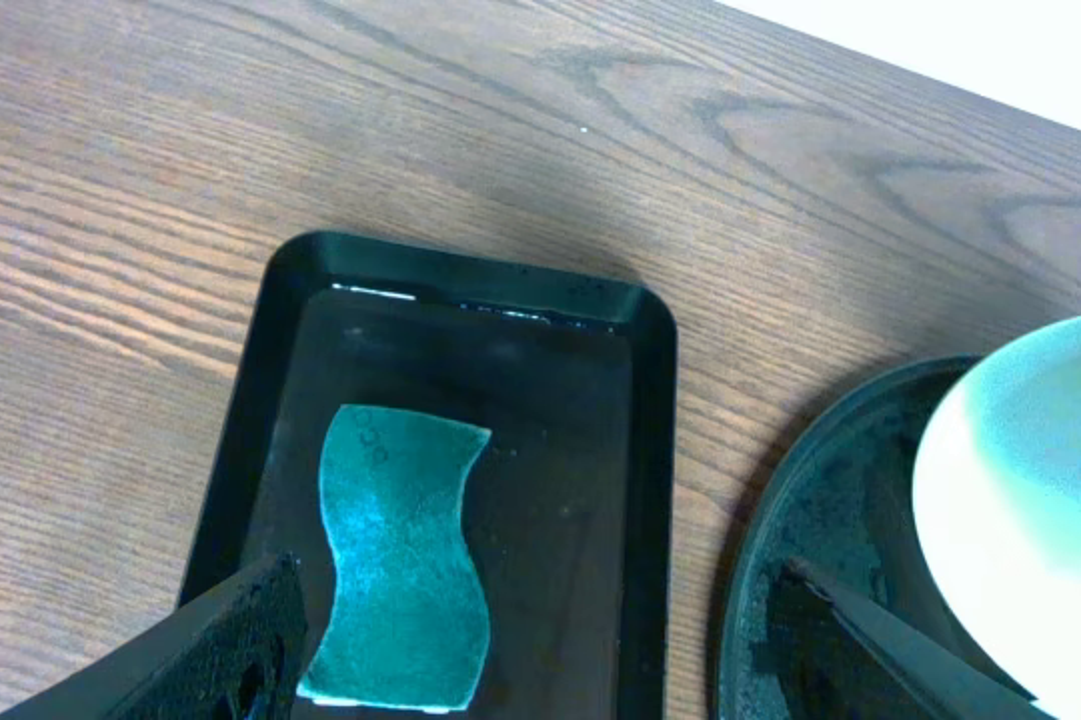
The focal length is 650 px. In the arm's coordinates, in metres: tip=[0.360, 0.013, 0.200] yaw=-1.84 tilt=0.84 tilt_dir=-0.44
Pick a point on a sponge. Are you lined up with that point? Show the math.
Sponge: pixel (401, 653)
Spot straight below the gripper: (449, 602)
Gap right in the picture ≈ -0.018 m
Gap up in the picture ≈ -0.018 m
Picture right, in the arm's axes = (cos(yaw), sin(yaw)) = (cos(-1.84), sin(-1.84)) = (-0.266, -0.964)
Picture up, in the arm's axes = (-sin(yaw), cos(yaw)) = (0.964, -0.266)
Move = gap right × picture right + gap up × picture up = -0.018 × (-0.266, -0.964) + (-0.018) × (0.964, -0.266) = (-0.013, 0.022) m
Target = tip + move = (0.360, 0.013) + (-0.013, 0.022) = (0.347, 0.035) m
Length of the move = √((-0.013)² + 0.022²) = 0.026 m
Lined up (within 0.02 m)? 0.026 ≥ 0.02, so no
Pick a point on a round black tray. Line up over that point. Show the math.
Round black tray: pixel (833, 513)
Spot straight below the gripper: (449, 602)
Gap right in the picture ≈ 0.192 m
Gap up in the picture ≈ 0.045 m
Picture right, in the arm's axes = (cos(yaw), sin(yaw)) = (cos(-1.84), sin(-1.84)) = (-0.266, -0.964)
Picture up, in the arm's axes = (-sin(yaw), cos(yaw)) = (0.964, -0.266)
Move = gap right × picture right + gap up × picture up = 0.192 × (-0.266, -0.964) + 0.045 × (0.964, -0.266) = (-0.008, -0.197) m
Target = tip + move = (0.360, 0.013) + (-0.008, -0.197) = (0.352, -0.184) m
Length of the move = √((-0.008)² + (-0.197)²) = 0.197 m
Lined up before moving (within 0.02 m)? 0.197 ≥ 0.02, so no
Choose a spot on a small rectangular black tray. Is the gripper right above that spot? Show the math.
Small rectangular black tray: pixel (513, 349)
Spot straight below the gripper: (449, 602)
Gap right in the picture ≈ 0.027 m
Gap up in the picture ≈ 0.121 m
Picture right, in the arm's axes = (cos(yaw), sin(yaw)) = (cos(-1.84), sin(-1.84)) = (-0.266, -0.964)
Picture up, in the arm's axes = (-sin(yaw), cos(yaw)) = (0.964, -0.266)
Move = gap right × picture right + gap up × picture up = 0.027 × (-0.266, -0.964) + 0.121 × (0.964, -0.266) = (0.109, -0.058) m
Target = tip + move = (0.360, 0.013) + (0.109, -0.058) = (0.469, -0.045) m
Length of the move = √(0.109² + (-0.058)²) = 0.123 m
Lined up (within 0.02 m)? 0.123 ≥ 0.02, so no
